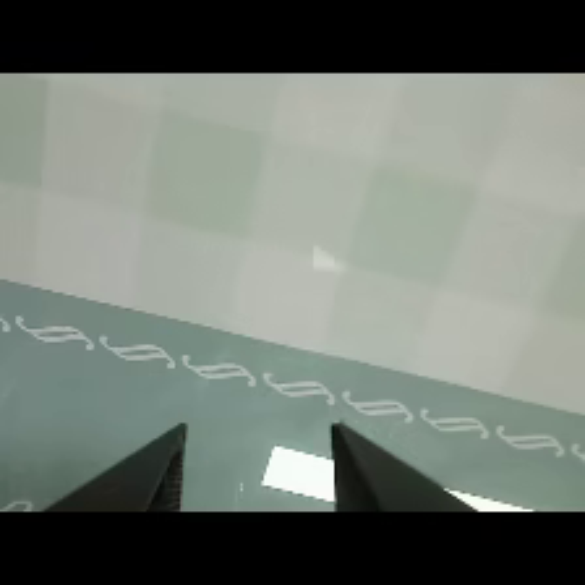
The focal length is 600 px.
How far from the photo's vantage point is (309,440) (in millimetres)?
270

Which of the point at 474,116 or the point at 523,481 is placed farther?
the point at 523,481

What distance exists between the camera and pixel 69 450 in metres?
0.276

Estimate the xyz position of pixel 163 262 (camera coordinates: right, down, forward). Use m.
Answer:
(-0.036, -0.025, 0.240)

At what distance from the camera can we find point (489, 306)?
24.1cm

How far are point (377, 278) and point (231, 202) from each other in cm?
6.5

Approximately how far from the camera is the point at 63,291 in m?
0.247

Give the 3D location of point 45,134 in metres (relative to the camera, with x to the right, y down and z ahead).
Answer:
(-0.077, -0.071, 0.221)

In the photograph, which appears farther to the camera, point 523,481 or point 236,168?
point 523,481

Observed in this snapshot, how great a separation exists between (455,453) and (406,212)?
113mm

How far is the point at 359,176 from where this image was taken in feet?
0.730

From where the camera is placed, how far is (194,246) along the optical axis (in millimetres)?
237

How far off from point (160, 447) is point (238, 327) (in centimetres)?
8.9

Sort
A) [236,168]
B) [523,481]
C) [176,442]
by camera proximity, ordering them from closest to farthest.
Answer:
[176,442] < [236,168] < [523,481]

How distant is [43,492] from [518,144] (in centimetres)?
25.2

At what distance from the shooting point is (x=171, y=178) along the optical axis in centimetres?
22.6

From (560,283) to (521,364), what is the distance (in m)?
0.037

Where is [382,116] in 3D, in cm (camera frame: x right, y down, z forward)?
(4.6, -7.5, 21.4)

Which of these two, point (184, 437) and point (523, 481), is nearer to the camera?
point (184, 437)

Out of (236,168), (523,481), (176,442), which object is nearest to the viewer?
(176,442)

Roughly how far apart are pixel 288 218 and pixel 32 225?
0.100 m

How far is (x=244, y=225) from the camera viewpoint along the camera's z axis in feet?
0.762

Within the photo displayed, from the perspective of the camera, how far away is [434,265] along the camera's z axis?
0.772 feet
